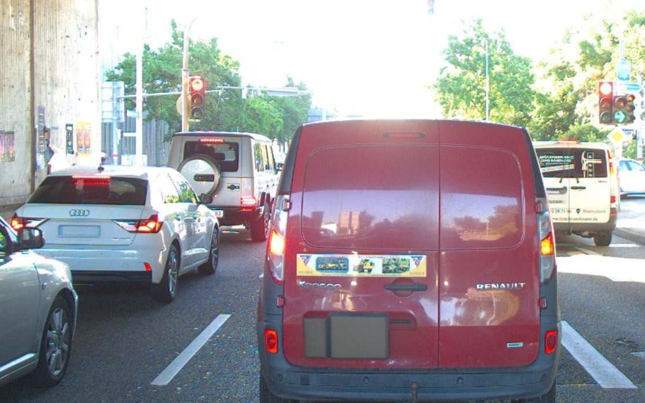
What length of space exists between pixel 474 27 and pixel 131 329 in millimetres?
68068

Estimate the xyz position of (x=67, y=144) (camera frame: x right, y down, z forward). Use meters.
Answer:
(-4.86, -1.05, 18.52)

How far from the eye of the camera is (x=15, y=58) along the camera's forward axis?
16044mm

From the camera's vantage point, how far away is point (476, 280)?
504 cm

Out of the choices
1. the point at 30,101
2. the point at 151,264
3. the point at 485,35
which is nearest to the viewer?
the point at 151,264

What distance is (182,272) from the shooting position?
11.0m

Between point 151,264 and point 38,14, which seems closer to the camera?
point 151,264

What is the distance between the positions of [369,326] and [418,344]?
0.93 ft

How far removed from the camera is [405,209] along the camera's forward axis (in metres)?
5.05

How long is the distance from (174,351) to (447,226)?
3528mm

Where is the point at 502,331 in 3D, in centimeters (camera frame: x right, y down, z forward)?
(98, 67, 505)

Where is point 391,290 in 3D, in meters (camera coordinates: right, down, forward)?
(0.38, 0.46, 5.08)

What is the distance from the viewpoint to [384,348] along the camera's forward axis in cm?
505

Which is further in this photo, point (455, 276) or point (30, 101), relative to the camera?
point (30, 101)

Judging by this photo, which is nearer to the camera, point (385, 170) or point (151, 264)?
point (385, 170)

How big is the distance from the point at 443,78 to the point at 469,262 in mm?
69689

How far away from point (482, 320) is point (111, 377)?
3119 millimetres

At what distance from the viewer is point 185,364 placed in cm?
734

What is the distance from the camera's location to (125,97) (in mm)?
64265

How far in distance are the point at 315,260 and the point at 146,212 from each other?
5.23 metres

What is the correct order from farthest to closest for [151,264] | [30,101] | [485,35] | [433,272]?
[485,35]
[30,101]
[151,264]
[433,272]

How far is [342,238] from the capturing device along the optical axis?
16.7 ft

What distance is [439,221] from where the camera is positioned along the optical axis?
5.04 m
